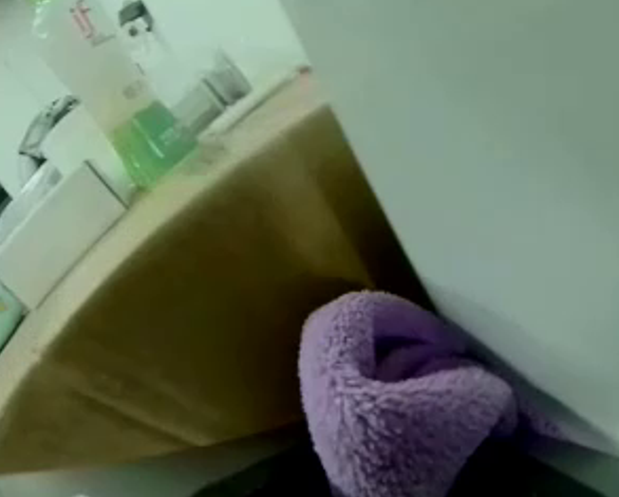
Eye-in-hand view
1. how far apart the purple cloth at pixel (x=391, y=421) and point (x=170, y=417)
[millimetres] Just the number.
74
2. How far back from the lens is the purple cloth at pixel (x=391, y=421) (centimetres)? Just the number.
6.5
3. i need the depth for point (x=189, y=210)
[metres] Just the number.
0.088
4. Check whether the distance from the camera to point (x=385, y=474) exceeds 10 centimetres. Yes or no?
no
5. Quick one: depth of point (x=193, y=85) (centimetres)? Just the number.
28.4
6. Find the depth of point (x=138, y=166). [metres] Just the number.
0.244
